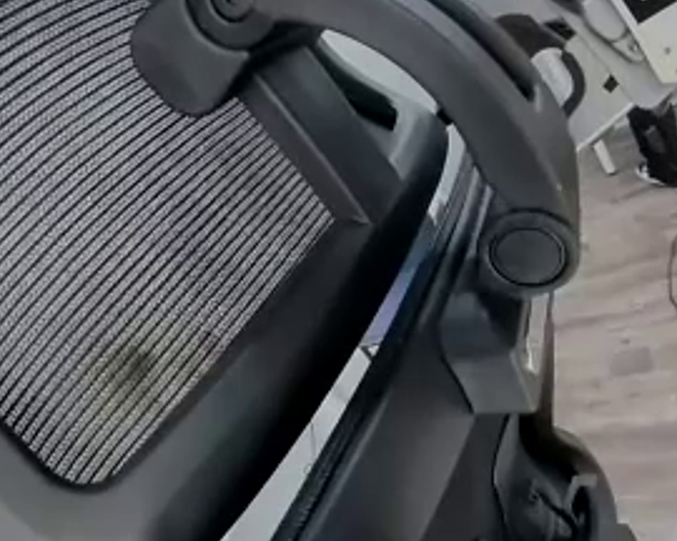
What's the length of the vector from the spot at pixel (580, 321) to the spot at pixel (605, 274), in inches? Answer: I'd say 10.2 inches.
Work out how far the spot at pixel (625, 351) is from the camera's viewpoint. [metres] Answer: Estimated at 1.063 metres.
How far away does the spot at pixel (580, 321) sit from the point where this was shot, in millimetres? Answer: The spot at pixel (580, 321) sits about 1271 millimetres away.
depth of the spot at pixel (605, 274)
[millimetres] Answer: I'd estimate 1372 millimetres.
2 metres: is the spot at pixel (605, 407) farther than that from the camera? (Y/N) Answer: N
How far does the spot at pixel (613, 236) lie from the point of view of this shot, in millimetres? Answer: Somewhere near 1509 millimetres.
